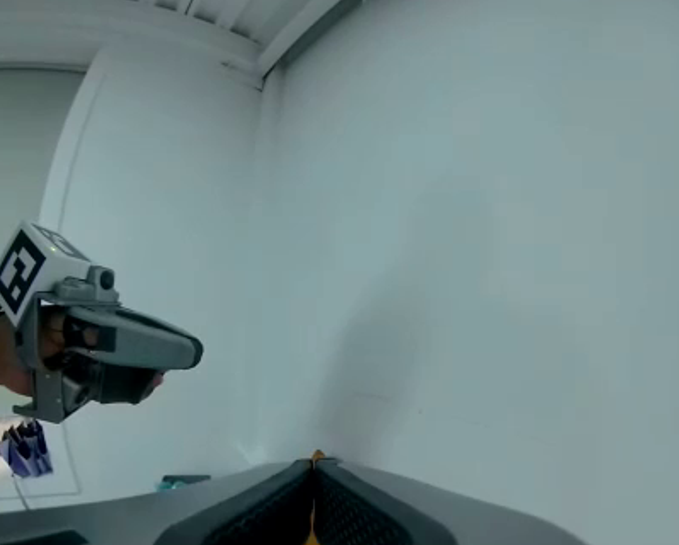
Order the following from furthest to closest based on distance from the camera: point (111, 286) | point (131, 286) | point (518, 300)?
point (131, 286), point (518, 300), point (111, 286)

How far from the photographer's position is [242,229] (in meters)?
1.355

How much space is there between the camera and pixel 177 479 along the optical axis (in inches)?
33.96

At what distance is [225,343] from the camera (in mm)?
1194

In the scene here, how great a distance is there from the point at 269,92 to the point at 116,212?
1159mm

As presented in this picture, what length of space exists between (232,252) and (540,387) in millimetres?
1354

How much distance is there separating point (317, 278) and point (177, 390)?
0.854m

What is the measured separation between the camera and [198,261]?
1169 millimetres

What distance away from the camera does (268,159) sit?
1400mm

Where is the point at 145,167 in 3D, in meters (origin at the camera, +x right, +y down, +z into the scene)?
(-0.907, -0.549, 1.045)

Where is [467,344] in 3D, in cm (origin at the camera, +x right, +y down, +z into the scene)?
(31.1, 16.3, 57.1)

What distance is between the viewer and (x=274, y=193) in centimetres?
135.8

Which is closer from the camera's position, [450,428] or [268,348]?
[450,428]

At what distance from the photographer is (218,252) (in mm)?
1245

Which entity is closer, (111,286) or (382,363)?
(111,286)

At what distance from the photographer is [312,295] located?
100.3 centimetres

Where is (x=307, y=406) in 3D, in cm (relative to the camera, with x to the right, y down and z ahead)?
(-12.4, 52.3, 91.1)

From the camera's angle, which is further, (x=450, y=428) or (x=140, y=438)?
(x=140, y=438)

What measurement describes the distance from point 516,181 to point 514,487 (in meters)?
0.702

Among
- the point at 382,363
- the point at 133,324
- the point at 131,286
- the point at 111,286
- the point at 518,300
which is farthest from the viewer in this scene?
the point at 131,286

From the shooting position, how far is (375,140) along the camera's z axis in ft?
2.996

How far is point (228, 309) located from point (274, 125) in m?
1.121

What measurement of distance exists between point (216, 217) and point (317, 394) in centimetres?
101.0
